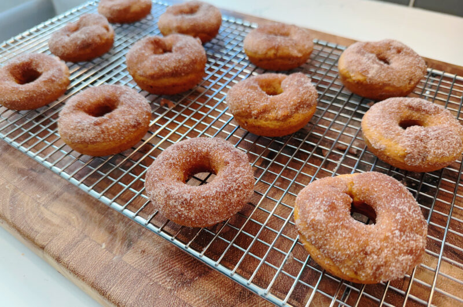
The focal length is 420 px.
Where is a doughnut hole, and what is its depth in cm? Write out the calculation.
Pixel: (199, 172)
Edges: (183, 181), (212, 166)
Size in the image = √((212 - 183)² + (181 - 166)²) = 33 px
Real size ≈ 2.2 cm
Depth = focal length · real size / size in the image = 420 · 2.2 / 33 = 28.0 cm
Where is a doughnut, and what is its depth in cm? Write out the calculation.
Pixel: (356, 236)
Edges: (296, 205), (423, 248)
Size in the image = √((423 - 296)² + (248 - 205)²) = 134 px
Real size ≈ 7.6 cm
Depth = focal length · real size / size in the image = 420 · 7.6 / 134 = 23.8 cm
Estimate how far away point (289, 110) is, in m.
0.310
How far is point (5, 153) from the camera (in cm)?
32.8
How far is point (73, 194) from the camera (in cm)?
29.9
